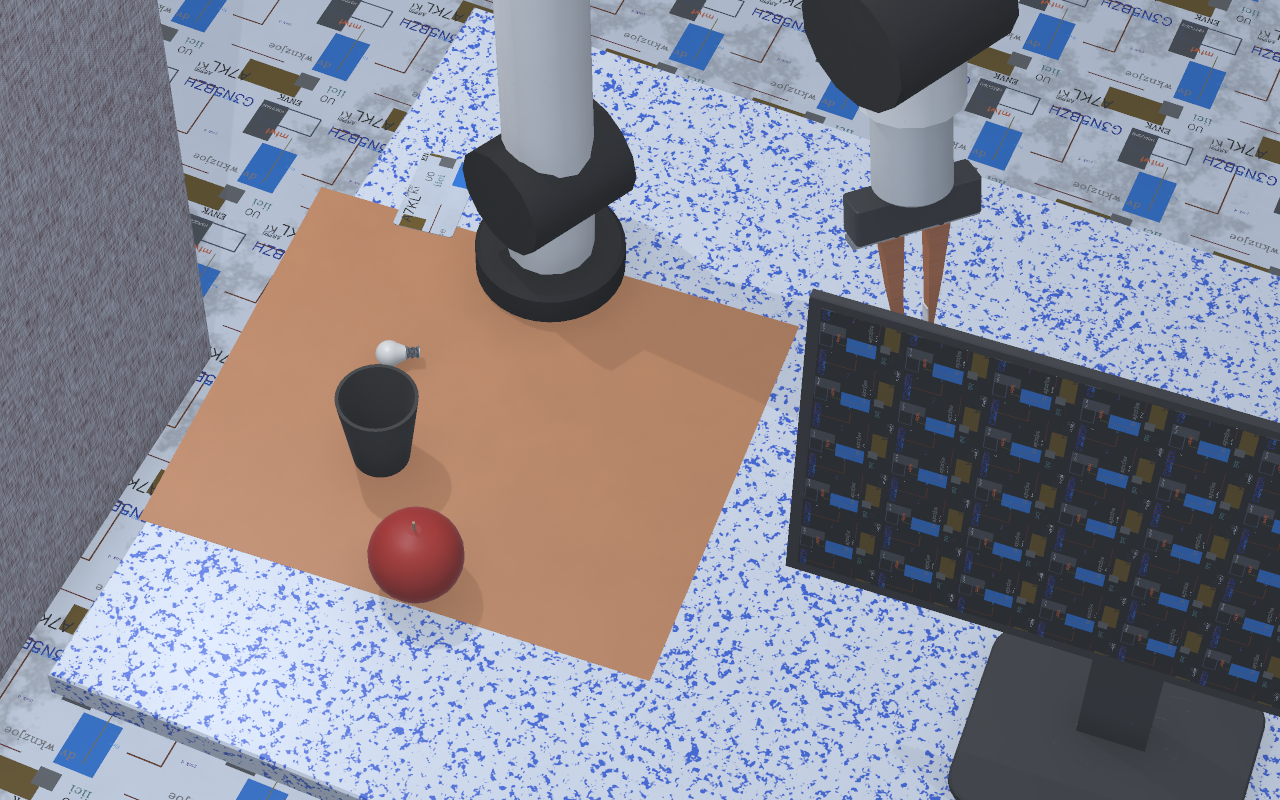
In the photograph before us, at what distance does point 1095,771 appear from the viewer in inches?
98.89

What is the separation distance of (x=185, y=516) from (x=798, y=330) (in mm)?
541

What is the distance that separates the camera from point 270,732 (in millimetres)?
2534

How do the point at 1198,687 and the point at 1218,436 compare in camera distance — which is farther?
the point at 1198,687

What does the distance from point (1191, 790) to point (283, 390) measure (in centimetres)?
81.6

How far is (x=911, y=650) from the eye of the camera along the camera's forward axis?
2.586 m

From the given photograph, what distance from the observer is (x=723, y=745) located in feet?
8.309

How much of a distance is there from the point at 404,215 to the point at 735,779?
62.4 cm

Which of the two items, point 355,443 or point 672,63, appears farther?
point 672,63

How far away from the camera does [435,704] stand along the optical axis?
2551 mm

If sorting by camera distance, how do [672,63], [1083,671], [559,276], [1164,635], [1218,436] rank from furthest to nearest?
[672,63]
[559,276]
[1083,671]
[1164,635]
[1218,436]

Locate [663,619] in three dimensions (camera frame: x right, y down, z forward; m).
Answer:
(0.019, 0.175, 2.600)

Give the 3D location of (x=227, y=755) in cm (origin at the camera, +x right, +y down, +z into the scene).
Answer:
(-32.1, 27.7, 254.1)

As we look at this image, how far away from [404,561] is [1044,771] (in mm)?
522

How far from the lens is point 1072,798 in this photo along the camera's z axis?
249.8 cm

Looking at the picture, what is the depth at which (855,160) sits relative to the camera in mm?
2888

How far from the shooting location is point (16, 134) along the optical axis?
9.877 ft
